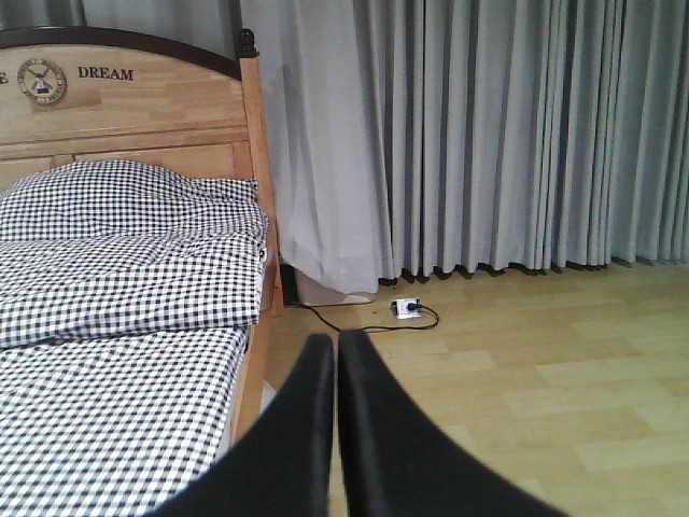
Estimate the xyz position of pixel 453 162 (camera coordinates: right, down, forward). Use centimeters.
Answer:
(51.3, -31.8, 230.3)

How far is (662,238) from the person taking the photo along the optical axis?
246.1 cm

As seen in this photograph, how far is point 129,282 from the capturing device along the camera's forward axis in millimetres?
1204

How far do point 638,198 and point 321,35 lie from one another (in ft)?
5.12

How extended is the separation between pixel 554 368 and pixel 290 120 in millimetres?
1321

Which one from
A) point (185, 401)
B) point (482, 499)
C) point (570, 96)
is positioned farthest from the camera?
point (570, 96)

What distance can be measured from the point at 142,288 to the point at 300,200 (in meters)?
1.05

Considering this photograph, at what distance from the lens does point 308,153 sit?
209.0 centimetres

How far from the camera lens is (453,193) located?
2.35 m

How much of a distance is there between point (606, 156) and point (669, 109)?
1.035 ft

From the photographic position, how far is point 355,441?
0.09m

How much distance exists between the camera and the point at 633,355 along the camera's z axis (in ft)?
5.99

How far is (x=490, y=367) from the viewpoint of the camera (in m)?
1.80

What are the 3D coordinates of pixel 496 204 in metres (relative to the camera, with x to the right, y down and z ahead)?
(0.722, -0.142, 2.384)

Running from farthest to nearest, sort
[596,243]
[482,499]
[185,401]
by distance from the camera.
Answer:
[596,243] → [185,401] → [482,499]

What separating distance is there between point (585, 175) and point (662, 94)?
1.461 feet

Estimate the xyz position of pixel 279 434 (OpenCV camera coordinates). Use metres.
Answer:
(-0.008, 0.029, 0.078)

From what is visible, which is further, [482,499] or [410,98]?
[410,98]

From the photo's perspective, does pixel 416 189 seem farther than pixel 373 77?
Yes

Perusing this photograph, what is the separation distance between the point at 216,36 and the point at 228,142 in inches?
16.06

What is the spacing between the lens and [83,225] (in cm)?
169.6

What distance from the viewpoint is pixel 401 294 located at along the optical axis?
2362mm

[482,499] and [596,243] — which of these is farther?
[596,243]
